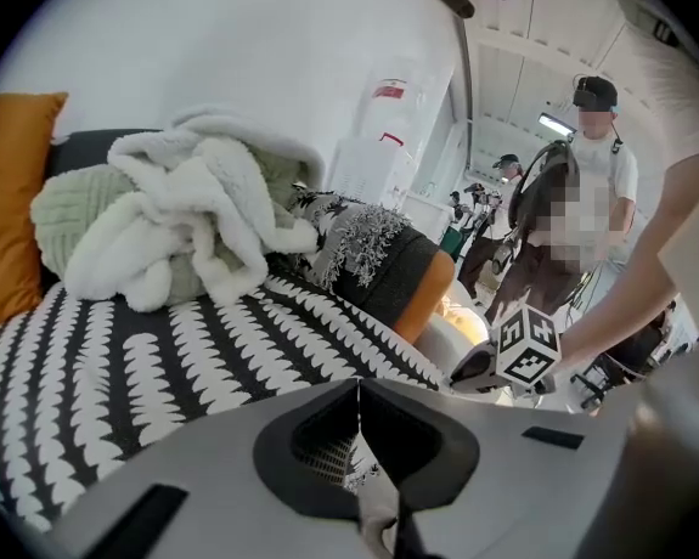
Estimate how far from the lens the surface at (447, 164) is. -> 279.7cm
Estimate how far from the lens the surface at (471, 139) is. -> 292.5cm
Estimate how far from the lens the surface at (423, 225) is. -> 157.3cm
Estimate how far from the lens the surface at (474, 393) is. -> 24.4cm
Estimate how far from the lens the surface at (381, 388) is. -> 8.9cm
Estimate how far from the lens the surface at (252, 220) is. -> 26.0cm
